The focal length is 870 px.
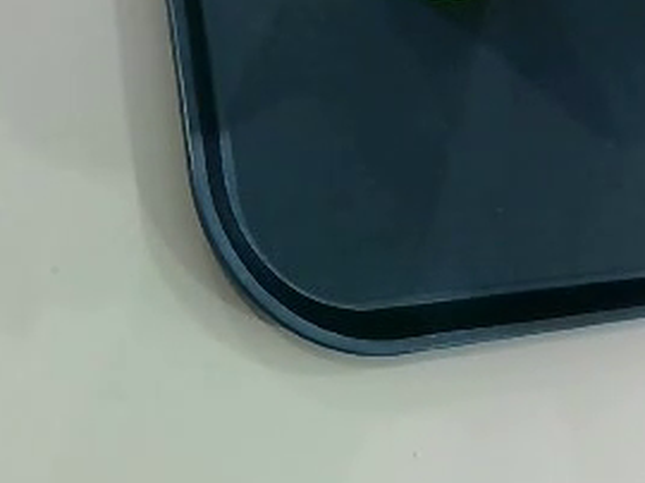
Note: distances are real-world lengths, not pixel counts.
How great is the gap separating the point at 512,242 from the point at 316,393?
0.091m

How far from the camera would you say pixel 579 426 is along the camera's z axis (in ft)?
1.036

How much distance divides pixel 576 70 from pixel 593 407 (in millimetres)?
130

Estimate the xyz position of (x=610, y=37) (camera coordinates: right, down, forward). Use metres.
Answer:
(0.121, -0.086, 0.341)

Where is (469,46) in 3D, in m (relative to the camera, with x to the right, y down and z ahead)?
(0.055, -0.071, 0.309)

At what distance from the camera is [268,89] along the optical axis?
27.3 cm

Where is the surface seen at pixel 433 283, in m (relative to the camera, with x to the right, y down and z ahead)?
(0.038, 0.013, 0.289)

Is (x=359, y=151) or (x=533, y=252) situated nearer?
(x=359, y=151)

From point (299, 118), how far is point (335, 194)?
0.089 ft

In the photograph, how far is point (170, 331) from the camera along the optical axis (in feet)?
0.846

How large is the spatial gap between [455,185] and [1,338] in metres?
0.159

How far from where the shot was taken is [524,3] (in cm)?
32.3

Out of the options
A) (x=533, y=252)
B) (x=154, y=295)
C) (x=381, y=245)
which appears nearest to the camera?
(x=154, y=295)

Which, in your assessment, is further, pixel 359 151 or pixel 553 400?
pixel 553 400

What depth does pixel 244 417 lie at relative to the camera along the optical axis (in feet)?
0.866

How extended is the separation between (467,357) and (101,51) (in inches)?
6.26

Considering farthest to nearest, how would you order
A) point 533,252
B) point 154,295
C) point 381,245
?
point 533,252, point 381,245, point 154,295

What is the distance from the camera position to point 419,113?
11.64 inches

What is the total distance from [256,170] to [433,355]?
0.285ft

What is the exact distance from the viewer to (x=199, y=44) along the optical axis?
262mm

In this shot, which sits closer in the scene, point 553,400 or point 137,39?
point 137,39

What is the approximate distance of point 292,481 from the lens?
268 millimetres

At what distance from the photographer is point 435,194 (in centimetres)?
29.4
